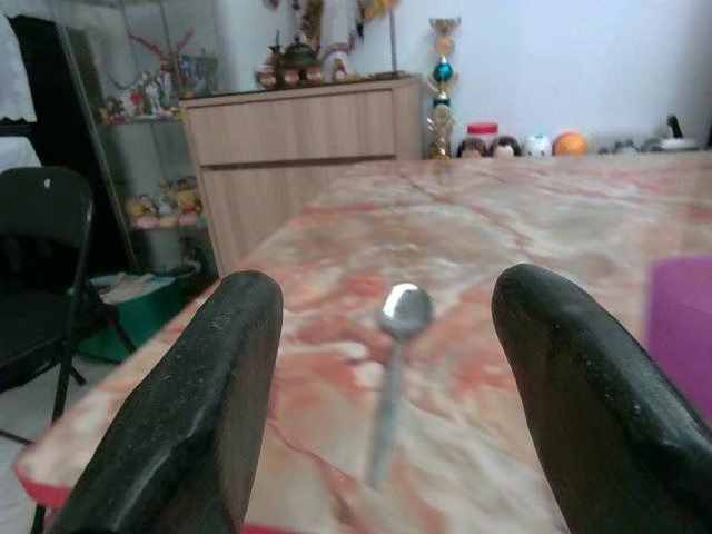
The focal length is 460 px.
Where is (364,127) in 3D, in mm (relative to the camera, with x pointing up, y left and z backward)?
(342, -9, -1086)

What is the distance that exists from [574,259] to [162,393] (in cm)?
46.2

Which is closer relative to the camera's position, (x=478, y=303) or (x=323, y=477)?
(x=323, y=477)

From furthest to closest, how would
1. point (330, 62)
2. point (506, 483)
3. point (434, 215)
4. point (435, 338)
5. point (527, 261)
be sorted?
point (330, 62) > point (434, 215) > point (527, 261) > point (435, 338) > point (506, 483)

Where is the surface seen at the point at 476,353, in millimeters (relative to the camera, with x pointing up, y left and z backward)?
(-60, -83, -322)

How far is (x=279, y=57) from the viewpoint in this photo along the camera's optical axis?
3.892 feet

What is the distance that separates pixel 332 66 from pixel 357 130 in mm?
355

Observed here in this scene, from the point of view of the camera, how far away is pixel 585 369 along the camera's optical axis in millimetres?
67

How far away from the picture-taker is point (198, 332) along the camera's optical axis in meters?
0.073

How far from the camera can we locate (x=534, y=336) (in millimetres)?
85

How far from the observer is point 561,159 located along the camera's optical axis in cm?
88.3

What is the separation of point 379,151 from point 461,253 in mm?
673

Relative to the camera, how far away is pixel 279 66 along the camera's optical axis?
1172 millimetres

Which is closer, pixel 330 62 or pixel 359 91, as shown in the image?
pixel 359 91

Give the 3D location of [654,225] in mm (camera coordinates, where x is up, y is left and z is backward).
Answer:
(52, -344, -524)

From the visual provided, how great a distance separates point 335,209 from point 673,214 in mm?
449

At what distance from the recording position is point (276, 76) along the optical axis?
1.175 meters

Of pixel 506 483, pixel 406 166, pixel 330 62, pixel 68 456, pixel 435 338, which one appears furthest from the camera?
pixel 330 62

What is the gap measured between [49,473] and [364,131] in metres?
0.967

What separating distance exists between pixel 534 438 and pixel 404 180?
761mm

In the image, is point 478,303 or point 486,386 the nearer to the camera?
point 486,386

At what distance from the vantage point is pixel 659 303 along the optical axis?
8.41 inches

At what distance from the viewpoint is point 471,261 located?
467mm
